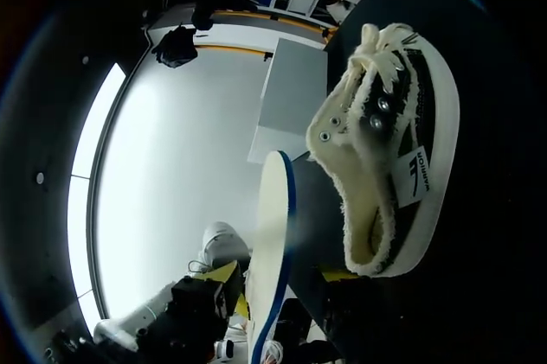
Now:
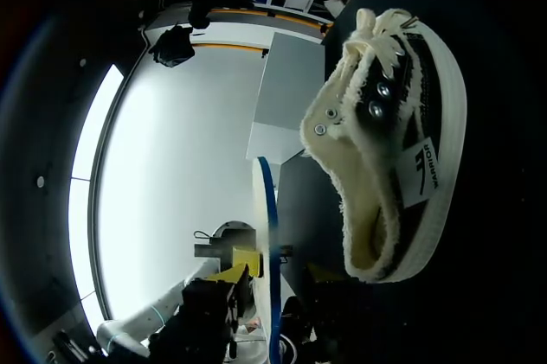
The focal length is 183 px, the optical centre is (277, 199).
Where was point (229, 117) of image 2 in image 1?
[231, 119]
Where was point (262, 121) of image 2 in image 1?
[266, 125]
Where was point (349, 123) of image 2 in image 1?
[352, 133]
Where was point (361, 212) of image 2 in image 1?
[360, 212]
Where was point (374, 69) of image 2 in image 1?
[376, 85]
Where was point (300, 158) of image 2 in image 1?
[304, 162]
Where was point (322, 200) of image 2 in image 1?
[321, 203]
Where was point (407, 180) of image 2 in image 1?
[401, 183]
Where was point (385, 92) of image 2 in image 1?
[385, 105]
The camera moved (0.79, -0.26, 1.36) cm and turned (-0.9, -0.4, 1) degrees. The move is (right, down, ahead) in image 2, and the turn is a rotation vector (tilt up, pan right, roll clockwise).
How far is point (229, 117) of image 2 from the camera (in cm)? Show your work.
Match in image 1: (231, 119)
Lens distortion: too large to triangulate
Estimated depth ≈ 151.2 cm
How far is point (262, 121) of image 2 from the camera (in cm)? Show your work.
Match in image 1: (266, 125)
Lens distortion: too large to triangulate
Estimated depth ≈ 32.3 cm
